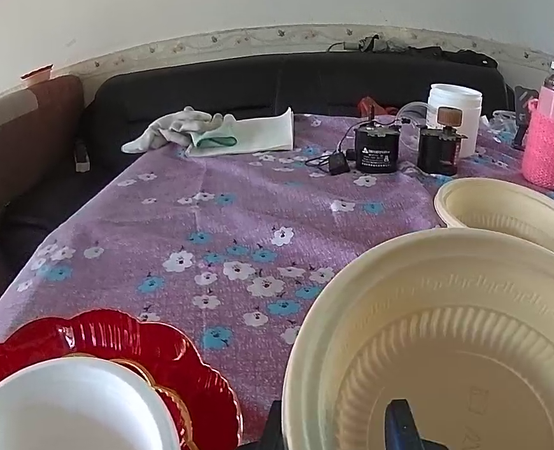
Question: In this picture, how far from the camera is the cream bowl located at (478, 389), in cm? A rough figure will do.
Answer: 14 centimeters

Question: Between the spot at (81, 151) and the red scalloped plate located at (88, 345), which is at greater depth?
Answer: The spot at (81, 151)

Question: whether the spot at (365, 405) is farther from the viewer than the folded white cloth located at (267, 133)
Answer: No

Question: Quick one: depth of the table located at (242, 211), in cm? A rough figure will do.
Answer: 40 centimeters

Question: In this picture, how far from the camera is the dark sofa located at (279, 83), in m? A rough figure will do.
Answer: 1.51 meters

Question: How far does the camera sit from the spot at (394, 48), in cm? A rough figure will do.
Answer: 158 centimeters

